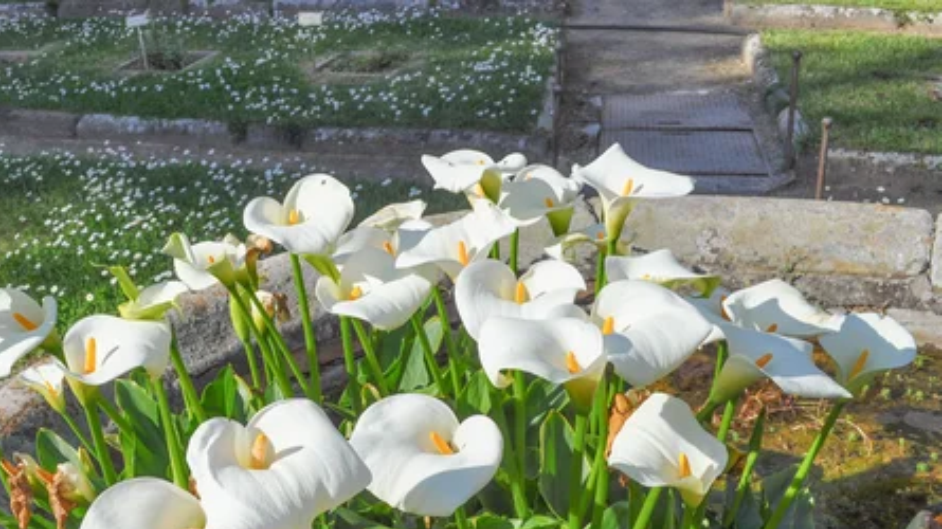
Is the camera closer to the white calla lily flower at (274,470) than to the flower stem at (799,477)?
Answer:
Yes.
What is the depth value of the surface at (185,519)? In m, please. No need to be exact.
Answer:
1.4
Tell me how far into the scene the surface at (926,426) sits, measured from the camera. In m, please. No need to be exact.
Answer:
2.5
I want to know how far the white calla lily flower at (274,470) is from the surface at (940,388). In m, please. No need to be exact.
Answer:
1.5
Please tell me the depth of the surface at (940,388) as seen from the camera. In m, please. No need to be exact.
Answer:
2.5
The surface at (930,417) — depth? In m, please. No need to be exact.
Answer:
2.5
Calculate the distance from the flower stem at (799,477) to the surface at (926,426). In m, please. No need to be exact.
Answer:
0.8
